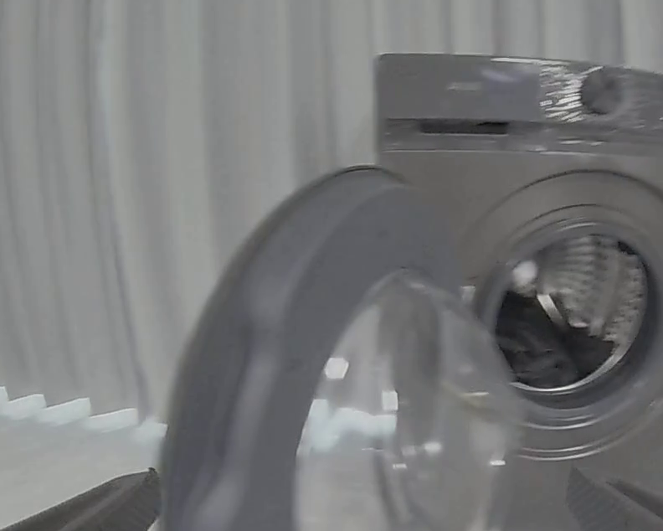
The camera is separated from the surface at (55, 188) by 101.4 centimeters.
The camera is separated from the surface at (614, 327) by 71.8 centimeters.
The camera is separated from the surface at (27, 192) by 104.3 centimeters.
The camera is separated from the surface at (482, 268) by 57.7 centimeters.
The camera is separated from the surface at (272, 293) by 23.9 centimeters.
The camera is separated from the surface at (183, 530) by 20.6 centimeters.
